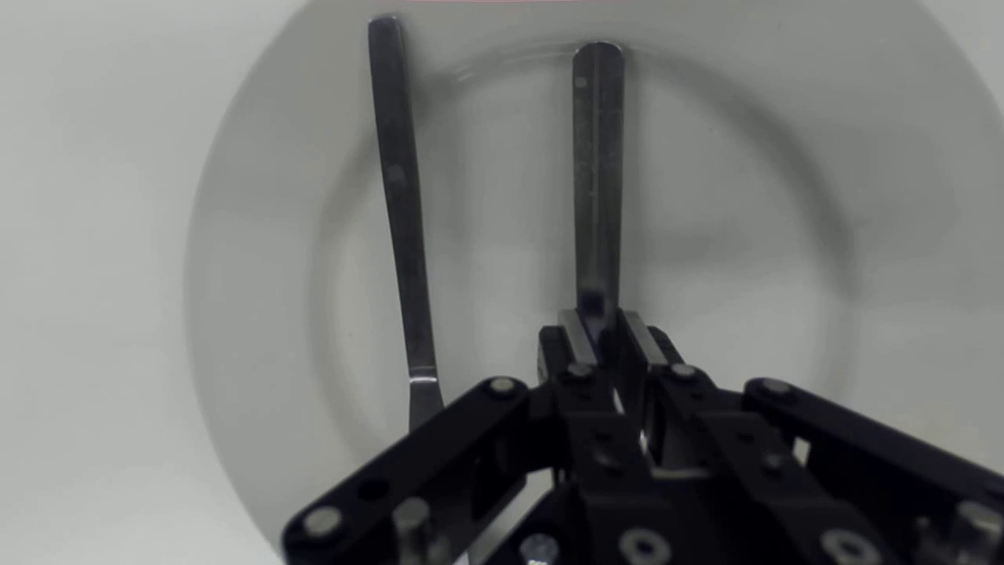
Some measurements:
Let me know the length of the silver fork at [598, 173]. Report lengths in inches.
=> 3.5
Jaw opening for the silver fork at [598, 173], in inches?
=> 0.6
Distance of the white plate at [259, 314] from the lens, in inches?
=> 7.4
What's the z-distance of the silver fork at [598, 173] from the camera, in inches?
=> 6.5
